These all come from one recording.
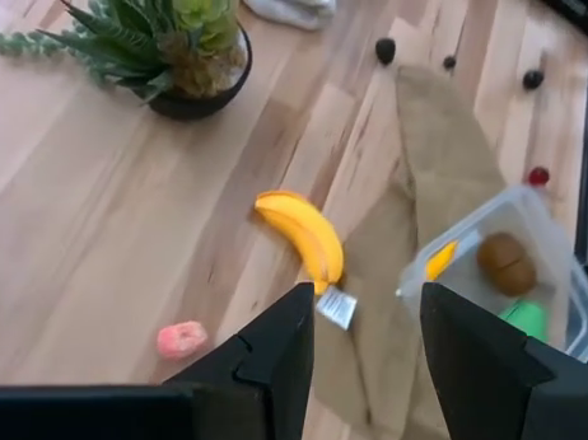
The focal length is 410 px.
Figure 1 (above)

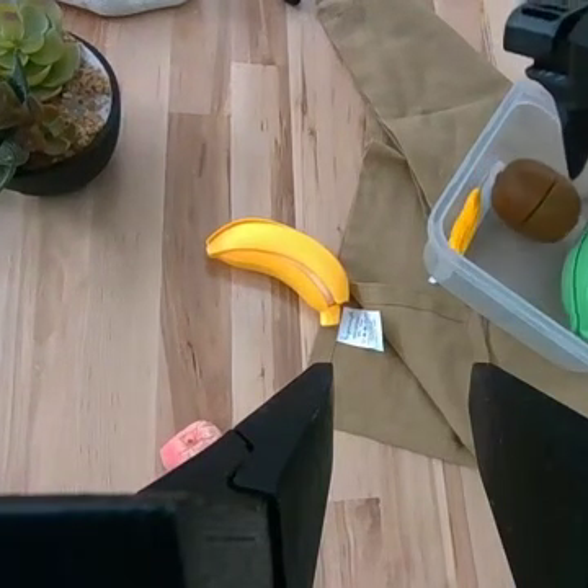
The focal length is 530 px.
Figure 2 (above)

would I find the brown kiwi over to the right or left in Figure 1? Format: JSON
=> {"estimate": "right"}
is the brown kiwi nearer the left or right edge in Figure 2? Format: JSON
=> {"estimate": "right"}
